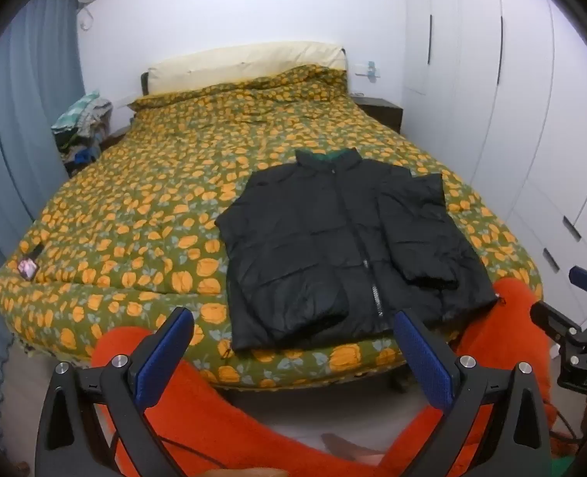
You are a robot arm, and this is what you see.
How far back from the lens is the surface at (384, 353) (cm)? 32.6
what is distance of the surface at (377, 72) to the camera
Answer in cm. 173.0
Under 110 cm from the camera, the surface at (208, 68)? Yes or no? no
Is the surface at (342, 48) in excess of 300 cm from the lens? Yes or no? no
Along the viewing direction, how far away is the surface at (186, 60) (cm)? 137.8
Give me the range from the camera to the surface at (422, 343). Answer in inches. 3.2
